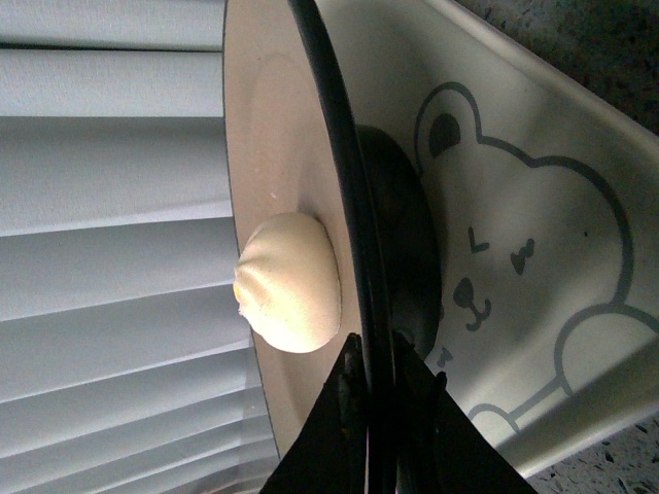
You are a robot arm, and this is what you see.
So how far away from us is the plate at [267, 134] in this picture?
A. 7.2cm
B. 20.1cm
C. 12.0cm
B.
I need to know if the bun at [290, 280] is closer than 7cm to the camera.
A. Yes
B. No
B.
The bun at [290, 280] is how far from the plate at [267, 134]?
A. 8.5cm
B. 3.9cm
A.
